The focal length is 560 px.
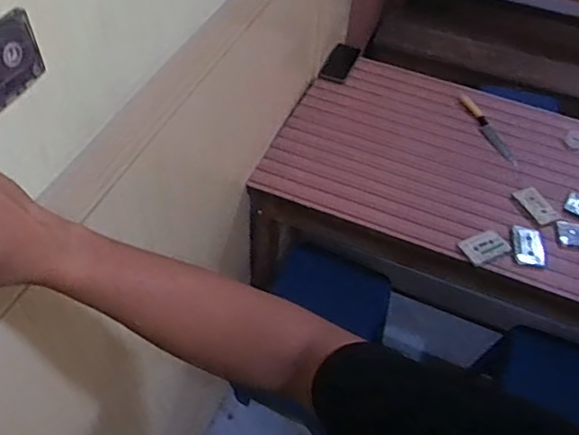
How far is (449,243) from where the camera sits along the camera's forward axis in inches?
47.12

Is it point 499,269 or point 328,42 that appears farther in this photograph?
point 328,42

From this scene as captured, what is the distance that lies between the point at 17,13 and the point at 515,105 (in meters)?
1.34

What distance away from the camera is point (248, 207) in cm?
132.5

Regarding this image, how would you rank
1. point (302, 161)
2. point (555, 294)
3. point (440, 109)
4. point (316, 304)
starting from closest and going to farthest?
point (555, 294), point (302, 161), point (440, 109), point (316, 304)

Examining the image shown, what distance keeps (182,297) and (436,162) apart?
105.5 cm

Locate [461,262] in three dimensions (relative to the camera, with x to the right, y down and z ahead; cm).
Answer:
(36.5, 9.6, 119.6)

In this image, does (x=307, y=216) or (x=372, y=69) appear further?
(x=372, y=69)

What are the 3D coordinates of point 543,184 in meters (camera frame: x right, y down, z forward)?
(0.605, -0.078, 1.344)

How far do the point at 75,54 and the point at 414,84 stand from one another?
43.52 inches

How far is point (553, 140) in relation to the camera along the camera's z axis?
1426mm

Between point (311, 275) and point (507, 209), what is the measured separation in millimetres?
564

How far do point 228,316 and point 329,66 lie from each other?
1224 mm

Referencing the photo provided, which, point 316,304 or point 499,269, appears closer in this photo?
point 499,269

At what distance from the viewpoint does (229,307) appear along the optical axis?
18.06 inches

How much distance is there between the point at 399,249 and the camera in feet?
4.16

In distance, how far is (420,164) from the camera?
4.517 ft

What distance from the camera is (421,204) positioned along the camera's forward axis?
128.0 centimetres

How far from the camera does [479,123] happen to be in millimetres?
1466

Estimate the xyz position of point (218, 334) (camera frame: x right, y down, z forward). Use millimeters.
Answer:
(-58, 95, 459)

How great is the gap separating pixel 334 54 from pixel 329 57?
0.62 inches

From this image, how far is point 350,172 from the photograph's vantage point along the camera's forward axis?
1332 mm

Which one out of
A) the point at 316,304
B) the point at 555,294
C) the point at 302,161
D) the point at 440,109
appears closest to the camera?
the point at 555,294
